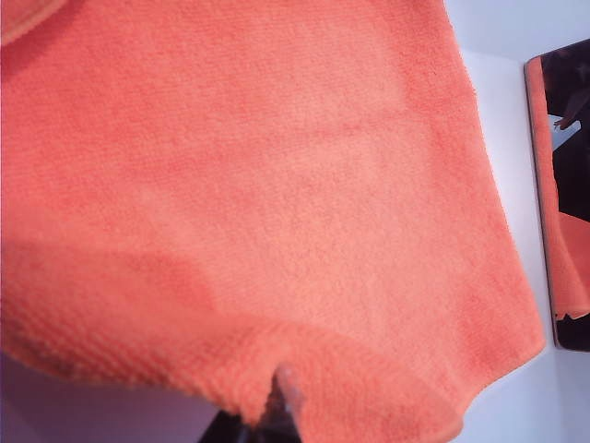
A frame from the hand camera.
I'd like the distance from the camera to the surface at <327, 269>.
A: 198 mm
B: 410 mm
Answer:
A
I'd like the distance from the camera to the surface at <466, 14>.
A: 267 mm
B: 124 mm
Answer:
A
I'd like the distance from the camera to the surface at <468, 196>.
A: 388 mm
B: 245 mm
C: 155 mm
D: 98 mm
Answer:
B
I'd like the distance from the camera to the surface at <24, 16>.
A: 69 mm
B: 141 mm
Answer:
B
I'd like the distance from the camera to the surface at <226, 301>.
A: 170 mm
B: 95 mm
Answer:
A
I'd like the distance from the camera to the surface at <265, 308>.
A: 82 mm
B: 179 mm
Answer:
B
